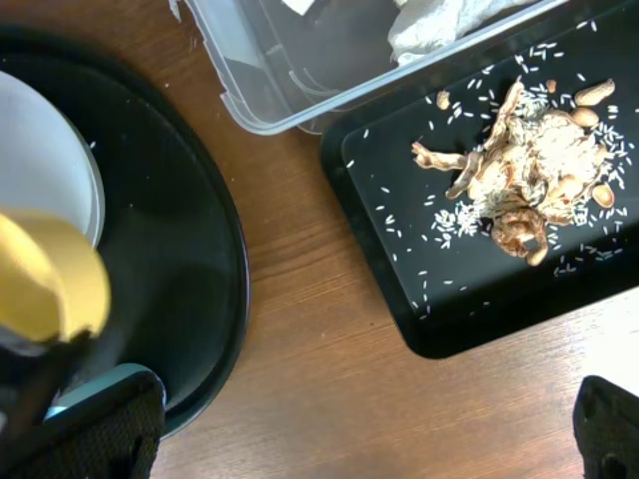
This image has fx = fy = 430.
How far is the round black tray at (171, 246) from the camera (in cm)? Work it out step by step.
True span ≈ 31.8 cm
Edge pixels: (52, 37), (196, 415)
Apparent span = √((196 − 52)² + (415 − 37)²) = 404 px
Depth = focal length × true span ÷ apparent span = 430 × 31.8 ÷ 404 = 33.8 cm
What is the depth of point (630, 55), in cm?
29.5
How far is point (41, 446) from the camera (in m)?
0.062
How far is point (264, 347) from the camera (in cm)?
37.3
